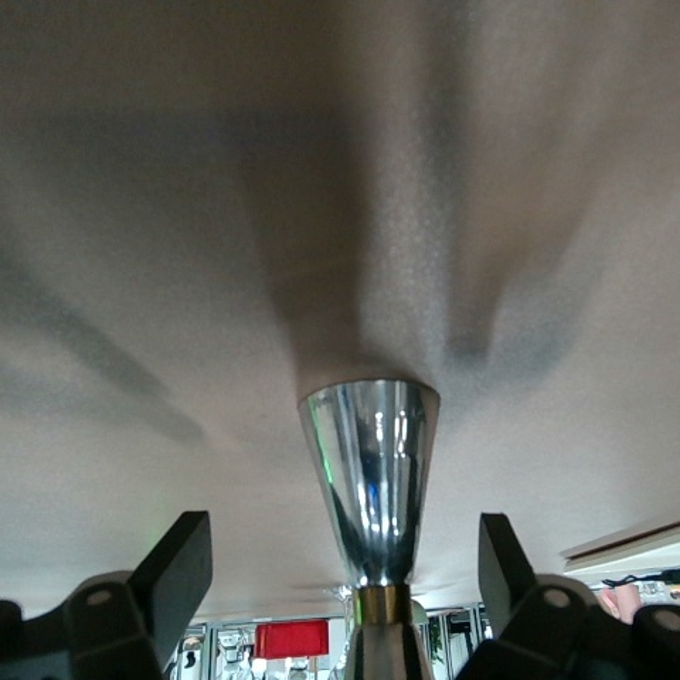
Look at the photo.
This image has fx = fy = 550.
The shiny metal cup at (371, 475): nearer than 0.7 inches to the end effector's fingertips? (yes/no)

no

